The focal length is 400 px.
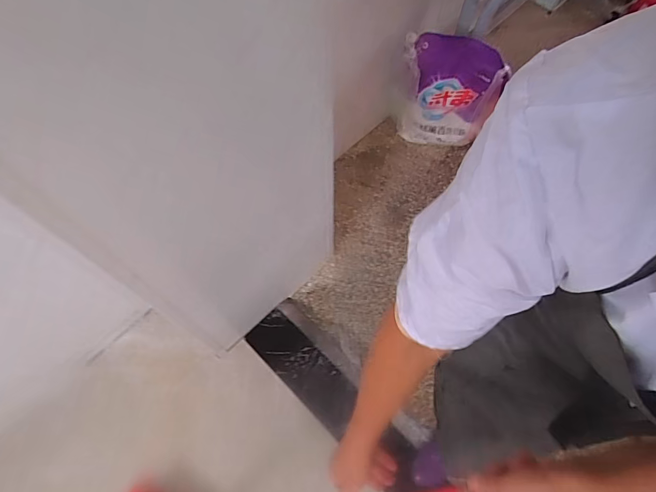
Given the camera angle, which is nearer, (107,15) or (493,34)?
(107,15)

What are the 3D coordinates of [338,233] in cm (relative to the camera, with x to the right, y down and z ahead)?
(3.9, -4.5, 149.0)

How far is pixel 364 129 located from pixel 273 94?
1.468 feet

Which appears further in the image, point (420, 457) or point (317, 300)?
point (317, 300)

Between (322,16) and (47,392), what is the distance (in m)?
1.32

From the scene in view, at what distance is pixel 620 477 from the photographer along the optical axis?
39.8 centimetres

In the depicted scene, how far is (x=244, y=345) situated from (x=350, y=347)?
33.8 cm

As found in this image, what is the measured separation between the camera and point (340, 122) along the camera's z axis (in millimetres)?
1540

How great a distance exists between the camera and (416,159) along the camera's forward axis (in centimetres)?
164.7

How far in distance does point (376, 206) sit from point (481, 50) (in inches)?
24.93

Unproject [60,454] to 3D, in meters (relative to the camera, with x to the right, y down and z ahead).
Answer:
(-0.747, 0.582, 1.122)

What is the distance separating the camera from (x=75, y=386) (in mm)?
1189

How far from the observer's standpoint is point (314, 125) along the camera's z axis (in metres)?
1.50

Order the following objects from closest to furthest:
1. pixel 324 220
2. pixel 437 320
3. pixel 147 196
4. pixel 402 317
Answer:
1. pixel 437 320
2. pixel 402 317
3. pixel 147 196
4. pixel 324 220

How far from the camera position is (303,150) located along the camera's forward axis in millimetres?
1535

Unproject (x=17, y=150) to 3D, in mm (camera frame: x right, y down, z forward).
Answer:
(-791, -243, 1025)

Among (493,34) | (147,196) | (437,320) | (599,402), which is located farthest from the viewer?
(493,34)

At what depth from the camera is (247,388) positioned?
1.20m

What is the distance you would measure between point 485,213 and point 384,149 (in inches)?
58.00

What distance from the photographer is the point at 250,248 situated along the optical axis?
1387 mm

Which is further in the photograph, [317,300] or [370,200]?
[370,200]

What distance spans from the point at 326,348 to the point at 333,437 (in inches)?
10.42

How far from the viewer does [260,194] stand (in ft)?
4.90
